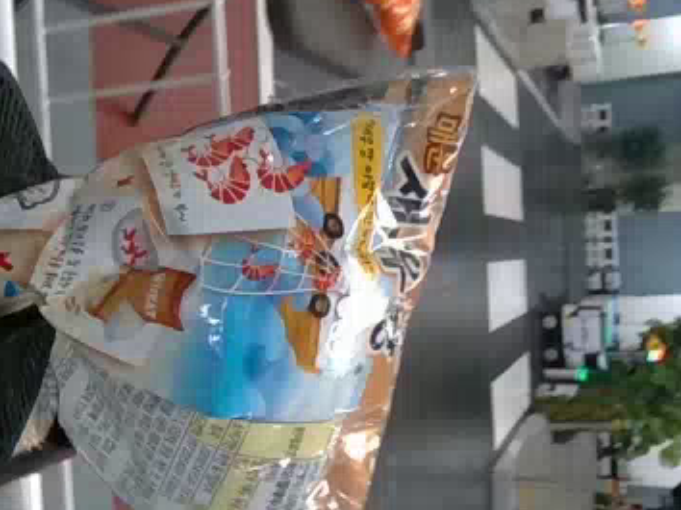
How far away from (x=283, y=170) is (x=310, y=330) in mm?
34

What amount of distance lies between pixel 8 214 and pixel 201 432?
2.57 inches

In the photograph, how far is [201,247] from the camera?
15.7 cm

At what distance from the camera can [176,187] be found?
0.16m

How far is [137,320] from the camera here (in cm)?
15.9

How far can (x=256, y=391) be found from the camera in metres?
0.16

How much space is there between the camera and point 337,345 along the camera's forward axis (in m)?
0.16

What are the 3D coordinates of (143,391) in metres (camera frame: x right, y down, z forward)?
(-0.042, 0.029, 0.160)

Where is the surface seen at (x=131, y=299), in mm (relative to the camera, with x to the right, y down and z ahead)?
(-44, 9, 159)

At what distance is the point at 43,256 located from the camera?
163mm

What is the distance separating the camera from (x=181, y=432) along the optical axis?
159mm

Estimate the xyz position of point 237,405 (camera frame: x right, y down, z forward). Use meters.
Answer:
(-0.021, 0.031, 0.156)

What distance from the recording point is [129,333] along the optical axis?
0.522 ft

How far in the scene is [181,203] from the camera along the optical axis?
0.16m
